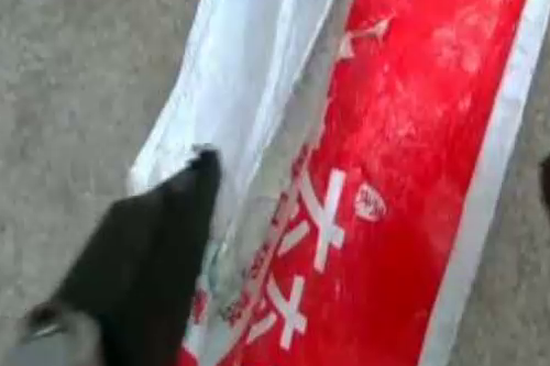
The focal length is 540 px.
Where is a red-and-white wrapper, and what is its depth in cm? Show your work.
Location: (387, 164)
Edges: (161, 110), (496, 204)
Size in pixels = sqrt((496 - 161)^2 + (204 - 110)^2) = 348 px
True size: about 9.8 cm
Depth = focal length * true size / size in pixels = 540 * 9.8 / 348 = 15.2 cm
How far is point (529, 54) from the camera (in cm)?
15.4
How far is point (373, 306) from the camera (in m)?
0.145
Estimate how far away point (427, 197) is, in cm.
14.7
